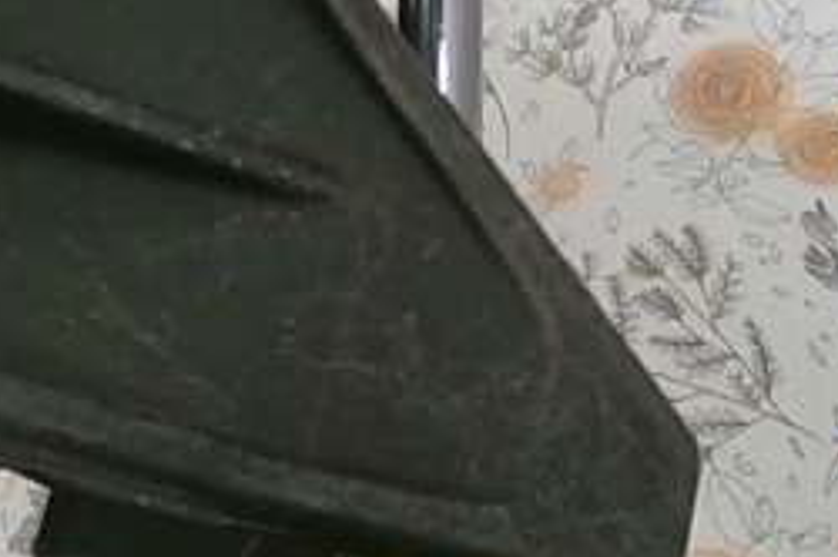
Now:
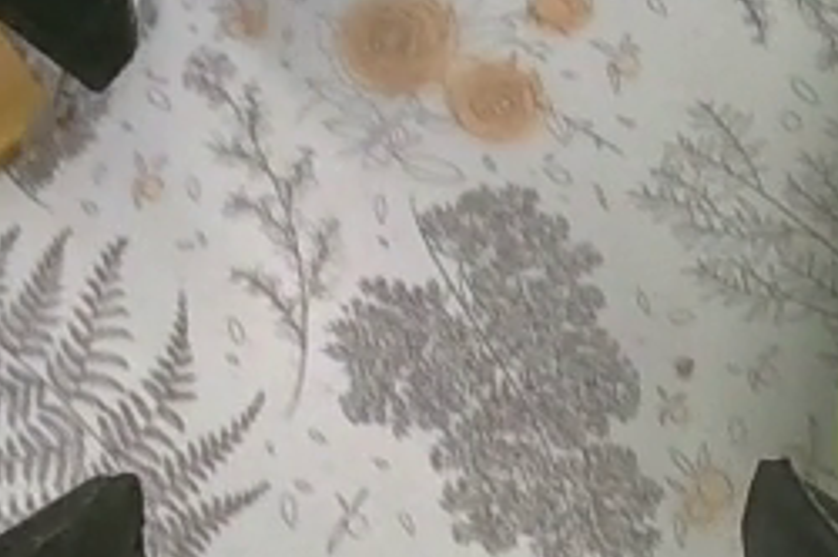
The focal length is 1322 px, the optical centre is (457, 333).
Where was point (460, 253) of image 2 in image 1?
out of view
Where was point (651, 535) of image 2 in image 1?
out of view
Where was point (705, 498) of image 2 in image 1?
out of view
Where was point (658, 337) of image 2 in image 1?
out of view
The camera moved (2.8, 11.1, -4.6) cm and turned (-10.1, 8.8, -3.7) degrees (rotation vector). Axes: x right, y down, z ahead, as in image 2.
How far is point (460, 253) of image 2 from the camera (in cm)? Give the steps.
Same point in image 1: out of view, so can't triangulate
Depth ≈ 41.0 cm
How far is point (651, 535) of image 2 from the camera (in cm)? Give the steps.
Same point in image 1: out of view, so can't triangulate
Depth ≈ 37.8 cm
